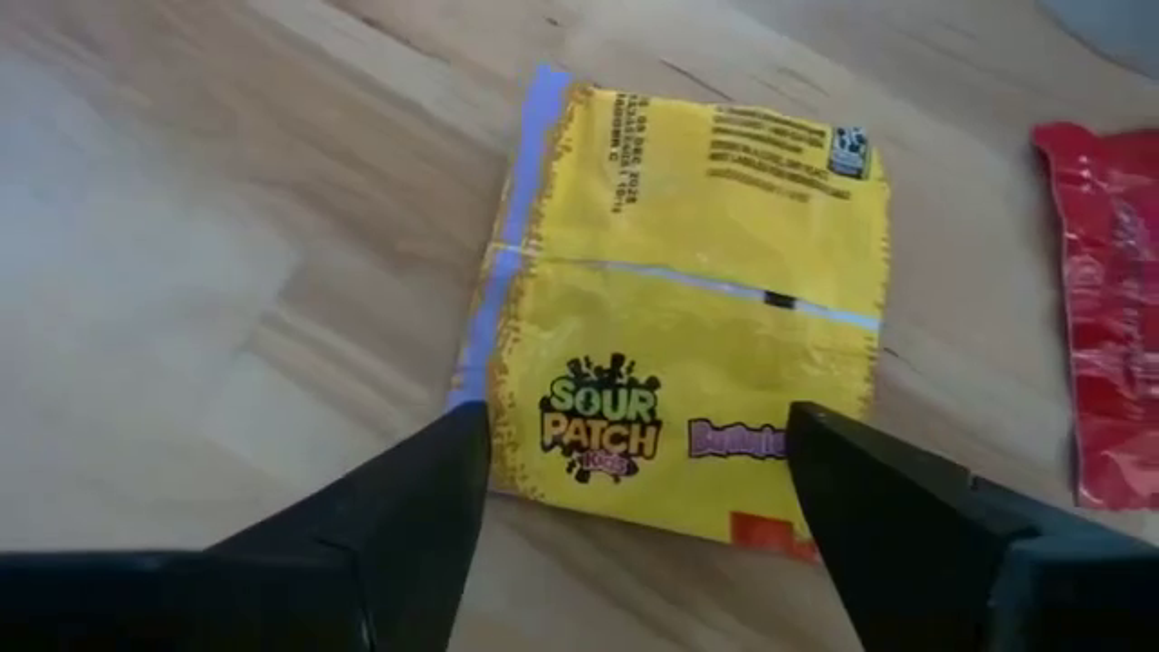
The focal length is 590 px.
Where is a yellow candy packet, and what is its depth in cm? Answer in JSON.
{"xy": [680, 345], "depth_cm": 10.9}
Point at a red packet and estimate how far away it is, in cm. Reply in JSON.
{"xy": [1096, 308], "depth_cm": 11.9}
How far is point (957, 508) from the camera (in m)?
0.07
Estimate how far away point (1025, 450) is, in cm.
11.6
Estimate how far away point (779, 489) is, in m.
0.11
